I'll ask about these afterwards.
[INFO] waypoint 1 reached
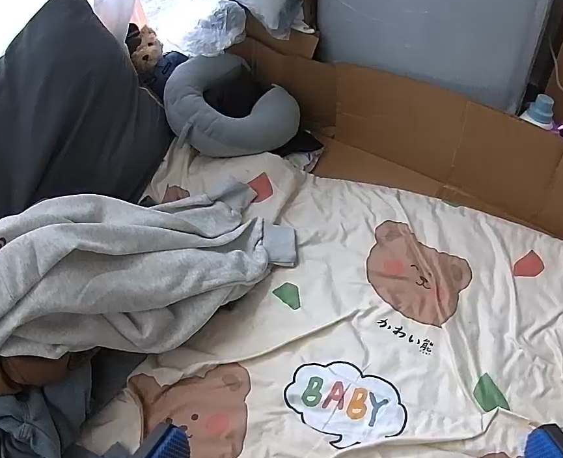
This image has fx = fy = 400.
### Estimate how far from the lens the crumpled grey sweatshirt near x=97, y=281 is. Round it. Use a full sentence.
The camera depth at the crumpled grey sweatshirt near x=97, y=281 is 51 cm.

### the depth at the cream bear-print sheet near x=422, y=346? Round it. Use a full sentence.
The z-distance from the camera to the cream bear-print sheet near x=422, y=346 is 60 cm.

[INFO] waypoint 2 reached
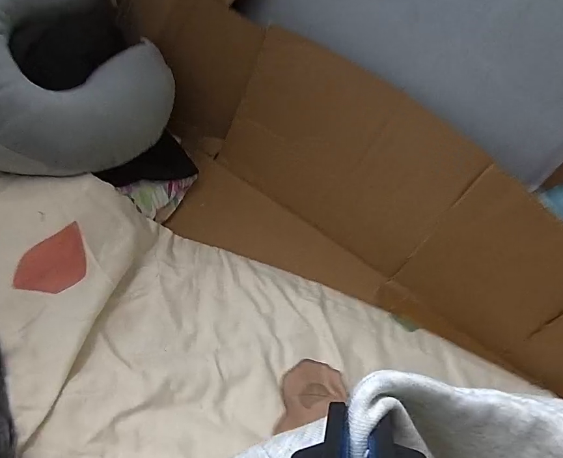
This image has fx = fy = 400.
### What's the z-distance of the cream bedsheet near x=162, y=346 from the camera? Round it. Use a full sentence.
From where the picture was taken, the cream bedsheet near x=162, y=346 is about 37 cm away.

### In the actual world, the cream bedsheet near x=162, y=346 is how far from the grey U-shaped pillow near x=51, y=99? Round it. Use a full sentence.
The cream bedsheet near x=162, y=346 and the grey U-shaped pillow near x=51, y=99 are 28 cm apart.

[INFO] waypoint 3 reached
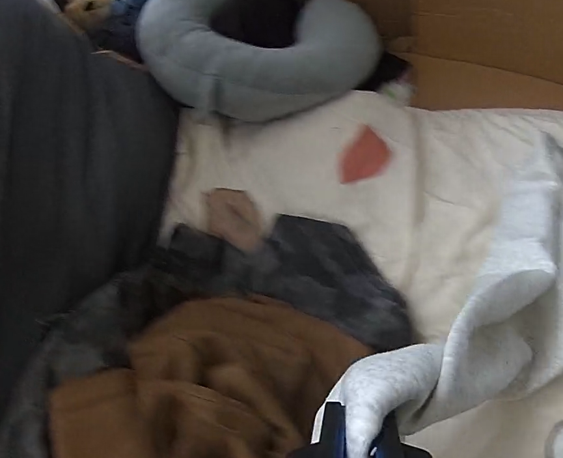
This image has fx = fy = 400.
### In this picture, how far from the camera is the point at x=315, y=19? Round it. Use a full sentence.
Measured from the camera, the point at x=315, y=19 is 48 cm away.

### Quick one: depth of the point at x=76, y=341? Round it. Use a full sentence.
The depth of the point at x=76, y=341 is 35 cm.

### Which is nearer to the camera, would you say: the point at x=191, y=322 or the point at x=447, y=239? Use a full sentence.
Looking at the point at x=191, y=322 and the point at x=447, y=239, the camera sits closer to the point at x=191, y=322.

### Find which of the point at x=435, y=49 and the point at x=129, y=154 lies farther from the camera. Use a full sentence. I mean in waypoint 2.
Of the point at x=435, y=49 and the point at x=129, y=154, the more remote from the camera is the point at x=129, y=154.

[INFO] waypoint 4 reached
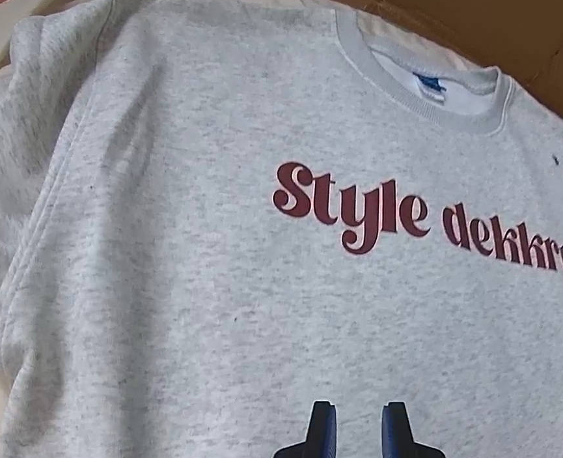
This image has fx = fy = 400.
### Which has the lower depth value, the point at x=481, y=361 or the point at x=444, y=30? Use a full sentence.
In the comparison between the point at x=481, y=361 and the point at x=444, y=30, the closer to the camera is the point at x=481, y=361.

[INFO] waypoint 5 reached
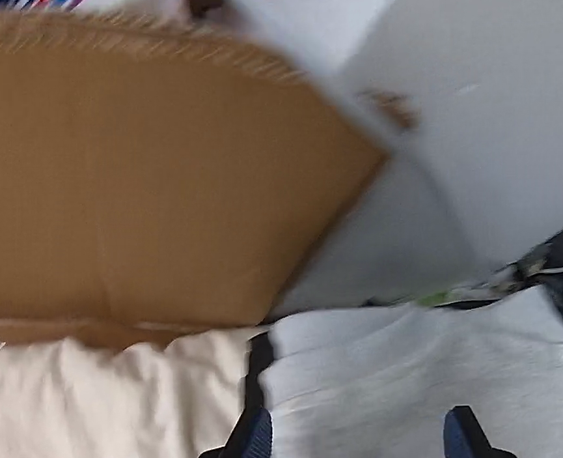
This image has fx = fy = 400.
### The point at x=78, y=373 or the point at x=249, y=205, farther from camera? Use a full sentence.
For the point at x=78, y=373 versus the point at x=249, y=205, the deeper object is the point at x=78, y=373.

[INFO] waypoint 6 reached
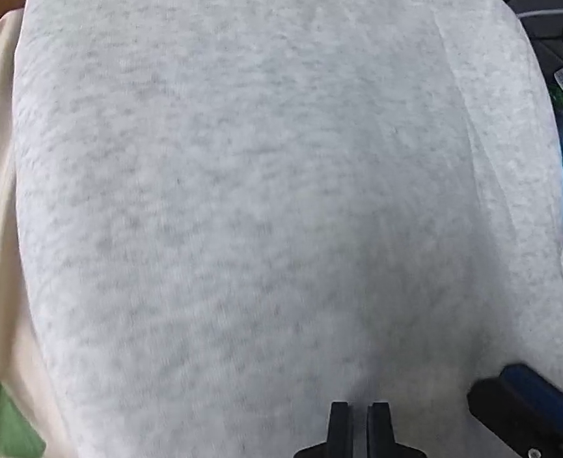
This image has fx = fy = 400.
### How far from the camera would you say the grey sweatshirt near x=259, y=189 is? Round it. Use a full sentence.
From where the picture was taken, the grey sweatshirt near x=259, y=189 is about 16 cm away.

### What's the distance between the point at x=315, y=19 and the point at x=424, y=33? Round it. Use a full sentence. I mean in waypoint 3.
The segment joining the point at x=315, y=19 and the point at x=424, y=33 has a length of 18 cm.

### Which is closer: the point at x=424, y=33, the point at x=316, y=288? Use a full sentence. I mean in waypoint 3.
Out of the point at x=424, y=33 and the point at x=316, y=288, closest to the camera is the point at x=316, y=288.

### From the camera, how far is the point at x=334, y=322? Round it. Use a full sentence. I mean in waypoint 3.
Along the camera's viewing axis, the point at x=334, y=322 is 36 cm out.

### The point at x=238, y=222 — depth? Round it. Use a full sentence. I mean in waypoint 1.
The point at x=238, y=222 is at a depth of 75 cm.

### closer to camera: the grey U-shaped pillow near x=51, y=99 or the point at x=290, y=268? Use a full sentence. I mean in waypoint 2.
Of the grey U-shaped pillow near x=51, y=99 and the point at x=290, y=268, the one in front from the camera's view is the grey U-shaped pillow near x=51, y=99.

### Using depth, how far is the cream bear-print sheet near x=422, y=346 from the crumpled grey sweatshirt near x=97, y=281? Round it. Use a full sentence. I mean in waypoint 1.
The cream bear-print sheet near x=422, y=346 and the crumpled grey sweatshirt near x=97, y=281 sit about 50 cm from each other.

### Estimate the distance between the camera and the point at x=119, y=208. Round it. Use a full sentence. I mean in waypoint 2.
The depth of the point at x=119, y=208 is 40 cm.

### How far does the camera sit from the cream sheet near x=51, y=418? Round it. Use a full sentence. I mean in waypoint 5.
The distance from the camera to the cream sheet near x=51, y=418 is 22 cm.

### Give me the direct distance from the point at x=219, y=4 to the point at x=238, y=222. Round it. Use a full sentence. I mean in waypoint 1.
The 3D distance between the point at x=219, y=4 and the point at x=238, y=222 comes to 50 cm.

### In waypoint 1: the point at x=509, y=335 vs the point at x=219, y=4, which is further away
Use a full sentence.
As for the point at x=509, y=335 and the point at x=219, y=4, the farther away is the point at x=219, y=4.

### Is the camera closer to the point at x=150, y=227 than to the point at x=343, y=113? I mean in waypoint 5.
no

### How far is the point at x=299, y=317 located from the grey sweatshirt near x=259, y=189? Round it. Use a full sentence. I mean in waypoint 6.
The point at x=299, y=317 and the grey sweatshirt near x=259, y=189 are 5 cm apart.

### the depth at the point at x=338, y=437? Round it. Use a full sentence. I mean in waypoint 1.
The z-distance from the camera to the point at x=338, y=437 is 52 cm.

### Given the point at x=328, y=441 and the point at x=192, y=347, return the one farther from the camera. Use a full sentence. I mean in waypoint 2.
Of the point at x=328, y=441 and the point at x=192, y=347, the camera is farther from the point at x=192, y=347.

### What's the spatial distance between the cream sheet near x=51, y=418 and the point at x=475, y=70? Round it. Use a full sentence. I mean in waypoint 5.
From the cream sheet near x=51, y=418 to the point at x=475, y=70 it is 31 cm.

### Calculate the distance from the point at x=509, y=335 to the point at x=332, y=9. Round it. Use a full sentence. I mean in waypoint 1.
The Euclidean distance from the point at x=509, y=335 to the point at x=332, y=9 measures 74 cm.

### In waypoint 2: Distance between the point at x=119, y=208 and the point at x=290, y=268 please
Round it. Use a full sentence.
The segment joining the point at x=119, y=208 and the point at x=290, y=268 has a length of 22 cm.

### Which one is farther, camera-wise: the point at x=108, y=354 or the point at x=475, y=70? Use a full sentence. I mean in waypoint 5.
Of the point at x=108, y=354 and the point at x=475, y=70, the one with the larger depth is the point at x=108, y=354.

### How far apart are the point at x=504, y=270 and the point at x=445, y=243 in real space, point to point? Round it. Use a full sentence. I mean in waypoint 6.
The distance from the point at x=504, y=270 to the point at x=445, y=243 is 5 cm.

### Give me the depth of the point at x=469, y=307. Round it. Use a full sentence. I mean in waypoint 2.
The distance from the camera to the point at x=469, y=307 is 49 cm.

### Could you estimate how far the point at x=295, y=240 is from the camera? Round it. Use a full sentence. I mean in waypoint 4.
The z-distance from the camera to the point at x=295, y=240 is 26 cm.

